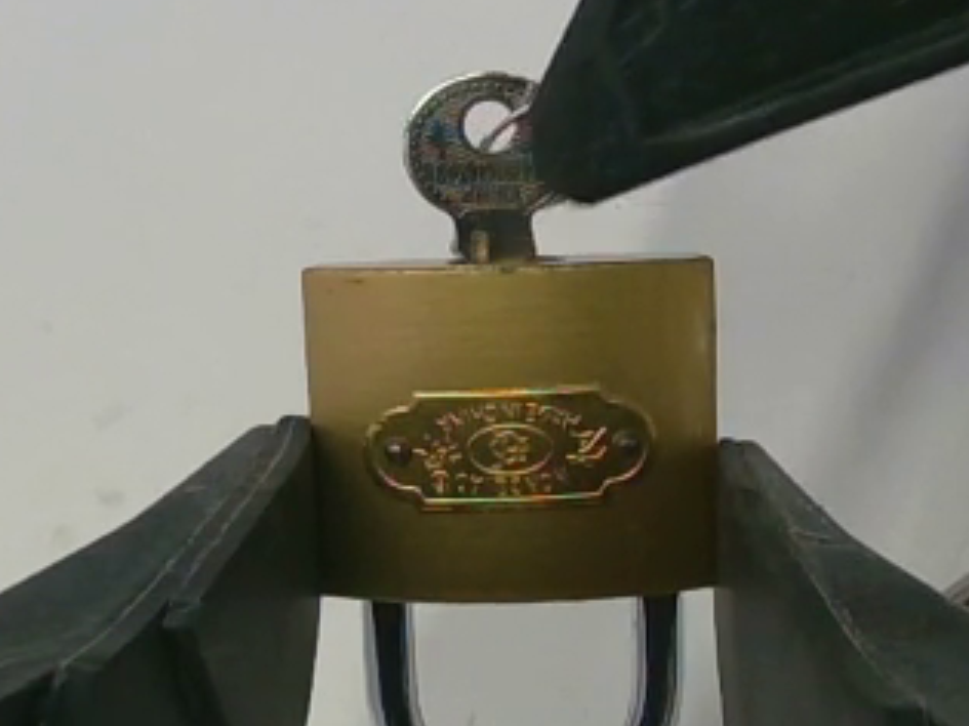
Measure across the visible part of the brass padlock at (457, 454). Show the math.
Physical size: about 4.6 cm
Edge pixels: (317, 457), (714, 449)
Size in pixels = sqrt((714 - 317)^2 + (457 - 449)^2) = 397 px
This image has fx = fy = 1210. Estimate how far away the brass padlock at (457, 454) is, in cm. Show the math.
Depth = focal length * physical size / size in pixels = 1210 * 4.6 / 397 = 14.0 cm
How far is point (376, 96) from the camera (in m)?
0.441
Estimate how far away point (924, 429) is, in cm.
30.1
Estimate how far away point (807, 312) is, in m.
0.333
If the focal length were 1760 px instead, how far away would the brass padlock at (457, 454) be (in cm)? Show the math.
Depth = focal length * physical size / size in pixels = 1760 * 4.6 / 397 = 20.4 cm
